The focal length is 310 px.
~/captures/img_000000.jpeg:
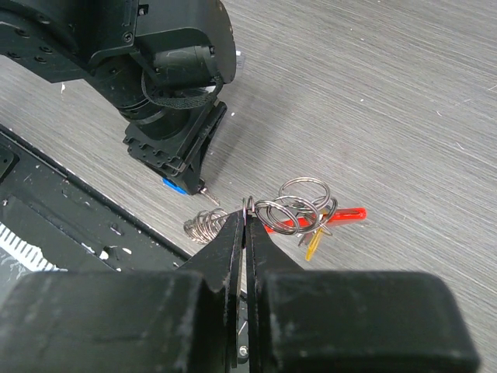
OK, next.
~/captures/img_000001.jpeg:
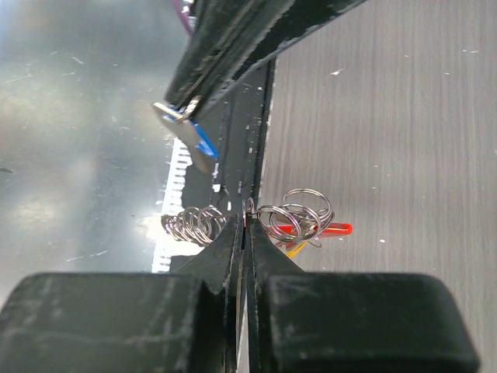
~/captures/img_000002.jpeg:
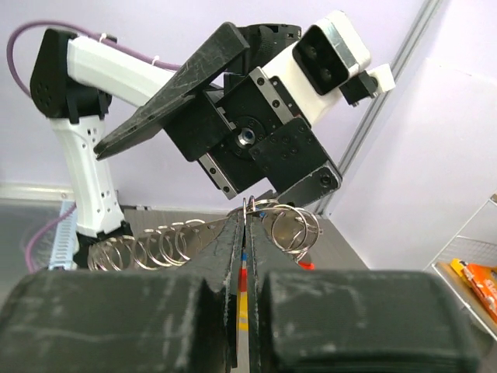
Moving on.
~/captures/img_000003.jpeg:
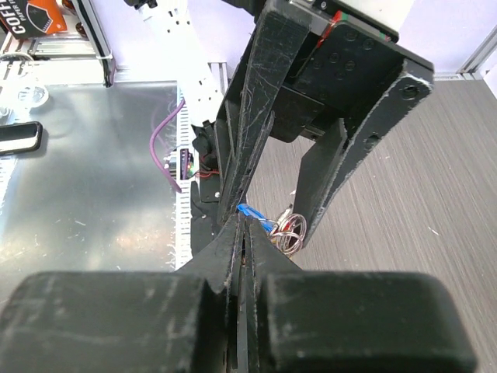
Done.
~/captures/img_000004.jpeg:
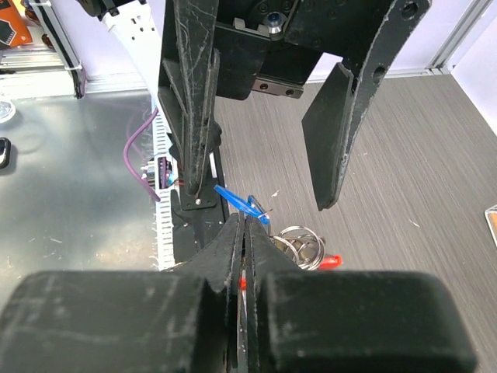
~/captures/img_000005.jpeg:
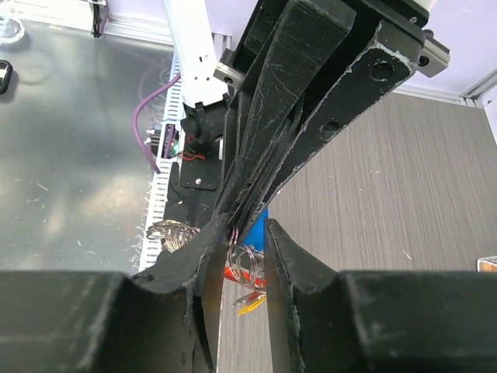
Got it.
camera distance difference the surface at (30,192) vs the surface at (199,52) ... 0.08 m.
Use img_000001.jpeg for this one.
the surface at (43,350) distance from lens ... 0.03 m.
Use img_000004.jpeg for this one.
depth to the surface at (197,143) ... 0.15 m.
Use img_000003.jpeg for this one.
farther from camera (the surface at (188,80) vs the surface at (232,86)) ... The surface at (188,80).
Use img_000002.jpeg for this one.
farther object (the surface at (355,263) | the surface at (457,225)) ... The surface at (355,263).
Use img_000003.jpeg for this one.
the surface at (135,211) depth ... 0.59 m.
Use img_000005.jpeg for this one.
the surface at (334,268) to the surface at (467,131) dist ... 0.55 m.
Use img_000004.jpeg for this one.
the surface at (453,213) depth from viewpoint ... 0.64 m.
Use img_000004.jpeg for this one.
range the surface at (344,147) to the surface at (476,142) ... 0.76 m.
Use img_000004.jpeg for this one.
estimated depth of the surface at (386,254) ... 0.58 m.
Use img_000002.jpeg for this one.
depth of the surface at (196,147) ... 0.25 m.
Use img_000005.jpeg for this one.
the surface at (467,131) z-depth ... 0.78 m.
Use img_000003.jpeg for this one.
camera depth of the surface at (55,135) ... 0.67 m.
